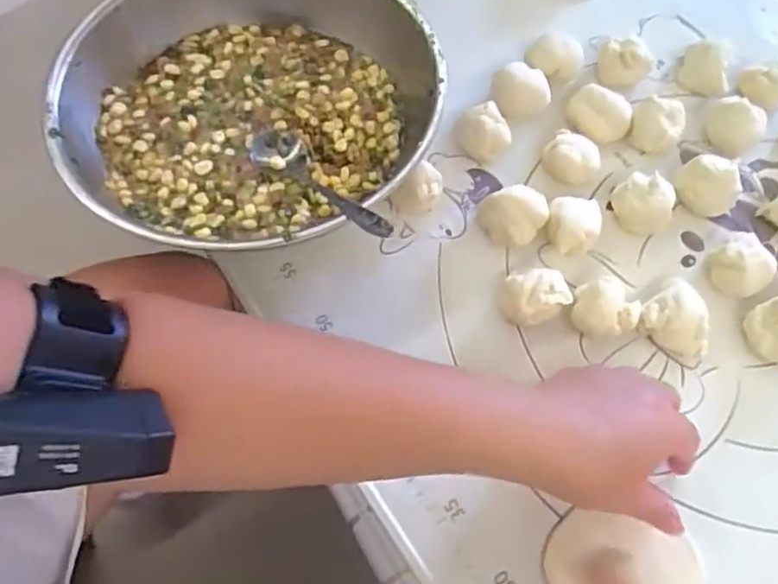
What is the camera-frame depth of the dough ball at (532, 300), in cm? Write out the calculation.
Edge pixels: (500, 297), (573, 297)
Actual span across the view ≈ 5.1 cm
Span in the image = 573 - 500 = 73 px
Focal length ≈ 650 px
Distance from the camera = focal length * actual span / span in the image = 650 * 5.1 / 73 = 45.4 cm
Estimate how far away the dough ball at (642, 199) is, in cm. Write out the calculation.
Edge pixels: (610, 201), (675, 201)
Actual span across the view ≈ 5.0 cm
Span in the image = 675 - 610 = 65 px
Distance from the camera = focal length * actual span / span in the image = 650 * 5.0 / 65 = 50.0 cm
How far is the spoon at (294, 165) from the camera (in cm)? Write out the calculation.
Edge pixels: (250, 139), (393, 226)
Actual span across the view ≈ 11.2 cm
Span in the image = sqrt((393 - 250)^2 + (226 - 139)^2) = 167 px
Distance from the camera = focal length * actual span / span in the image = 650 * 11.2 / 167 = 43.6 cm
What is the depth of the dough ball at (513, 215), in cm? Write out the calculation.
Edge pixels: (477, 214), (549, 214)
Actual span across the view ≈ 5.3 cm
Span in the image = 549 - 477 = 72 px
Distance from the camera = focal length * actual span / span in the image = 650 * 5.3 / 72 = 47.8 cm
